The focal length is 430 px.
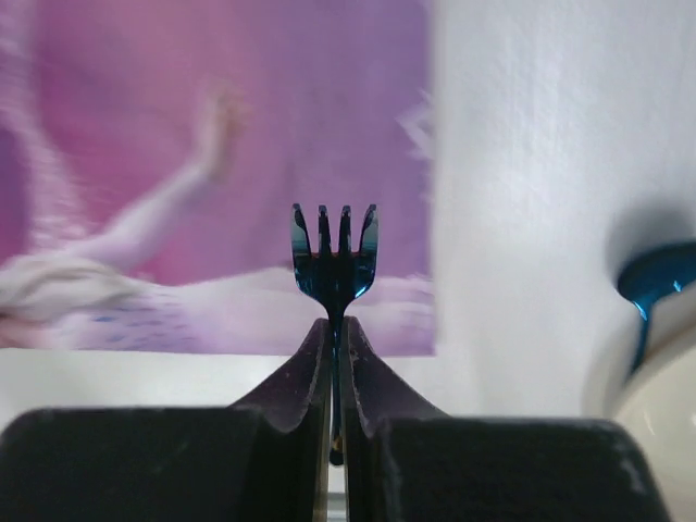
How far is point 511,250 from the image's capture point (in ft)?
0.71

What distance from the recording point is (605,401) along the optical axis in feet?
0.86

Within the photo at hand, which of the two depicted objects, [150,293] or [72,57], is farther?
[150,293]

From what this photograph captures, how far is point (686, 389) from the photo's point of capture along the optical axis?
243mm

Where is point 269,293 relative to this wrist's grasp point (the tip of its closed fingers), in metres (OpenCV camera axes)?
(-0.043, -0.003, 0.103)

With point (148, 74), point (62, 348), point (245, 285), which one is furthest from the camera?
point (62, 348)

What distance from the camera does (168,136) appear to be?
207 mm

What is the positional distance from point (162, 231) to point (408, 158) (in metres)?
0.14

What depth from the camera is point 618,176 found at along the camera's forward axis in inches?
7.42

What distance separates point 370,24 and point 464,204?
0.296 feet

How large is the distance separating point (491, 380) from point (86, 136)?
0.874 ft

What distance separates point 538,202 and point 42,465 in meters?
0.21

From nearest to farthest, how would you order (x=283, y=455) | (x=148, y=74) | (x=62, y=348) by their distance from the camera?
1. (x=283, y=455)
2. (x=148, y=74)
3. (x=62, y=348)

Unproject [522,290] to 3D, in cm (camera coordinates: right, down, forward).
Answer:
(9.4, 1.4, 22.8)

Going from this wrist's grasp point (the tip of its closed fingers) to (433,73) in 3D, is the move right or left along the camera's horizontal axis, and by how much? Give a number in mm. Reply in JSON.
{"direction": "right", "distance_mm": 39}

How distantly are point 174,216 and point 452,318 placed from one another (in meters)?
0.17

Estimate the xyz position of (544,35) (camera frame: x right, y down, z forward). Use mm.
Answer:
(76, -89, 164)

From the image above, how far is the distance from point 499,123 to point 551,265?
80 millimetres

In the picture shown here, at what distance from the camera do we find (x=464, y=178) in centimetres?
19.9

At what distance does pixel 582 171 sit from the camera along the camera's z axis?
0.19 m

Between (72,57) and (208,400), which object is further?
(208,400)

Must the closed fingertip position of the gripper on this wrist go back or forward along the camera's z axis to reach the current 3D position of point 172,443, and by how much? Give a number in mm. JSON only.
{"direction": "back", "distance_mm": 117}

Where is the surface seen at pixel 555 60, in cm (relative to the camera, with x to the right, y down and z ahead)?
(8.2, -8.1, 16.8)

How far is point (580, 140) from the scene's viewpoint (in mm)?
183

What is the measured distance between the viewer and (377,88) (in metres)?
0.18

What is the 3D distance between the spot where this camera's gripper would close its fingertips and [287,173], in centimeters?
9.2

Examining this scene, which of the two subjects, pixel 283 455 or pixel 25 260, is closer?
pixel 283 455
